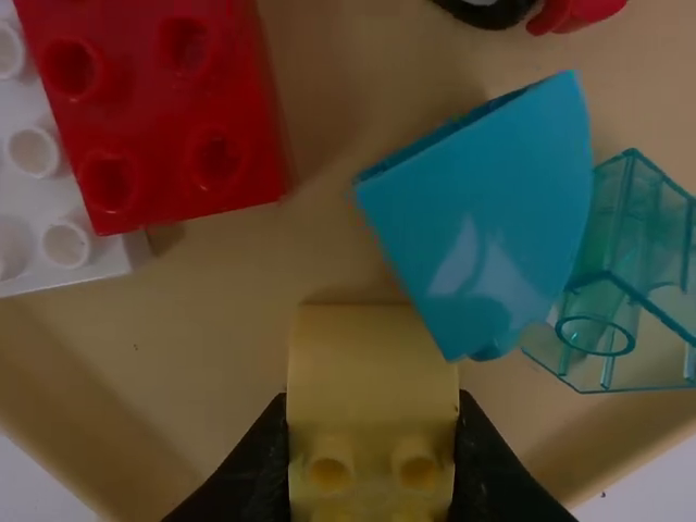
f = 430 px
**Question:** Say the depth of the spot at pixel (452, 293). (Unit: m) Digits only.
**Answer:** 0.061

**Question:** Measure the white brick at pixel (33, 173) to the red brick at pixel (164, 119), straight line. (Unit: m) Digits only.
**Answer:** 0.028

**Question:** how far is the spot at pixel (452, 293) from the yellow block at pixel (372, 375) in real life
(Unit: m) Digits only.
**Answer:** 0.026

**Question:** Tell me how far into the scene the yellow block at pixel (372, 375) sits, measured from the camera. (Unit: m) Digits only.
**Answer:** 0.079

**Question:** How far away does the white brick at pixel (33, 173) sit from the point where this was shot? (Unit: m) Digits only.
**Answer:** 0.072

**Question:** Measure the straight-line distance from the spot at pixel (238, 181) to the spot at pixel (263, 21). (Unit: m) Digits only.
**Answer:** 0.035

